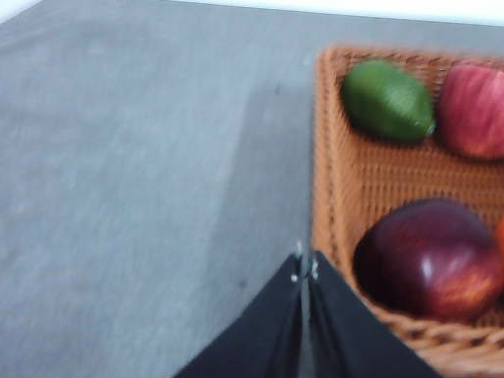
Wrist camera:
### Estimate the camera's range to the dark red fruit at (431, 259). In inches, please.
About 7.6 in

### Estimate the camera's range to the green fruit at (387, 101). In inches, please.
About 13.5 in

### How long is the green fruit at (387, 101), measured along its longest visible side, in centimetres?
About 8.1 cm

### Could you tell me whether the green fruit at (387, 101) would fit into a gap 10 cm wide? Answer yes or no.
Yes

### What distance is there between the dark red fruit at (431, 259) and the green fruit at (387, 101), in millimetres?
About 173 mm

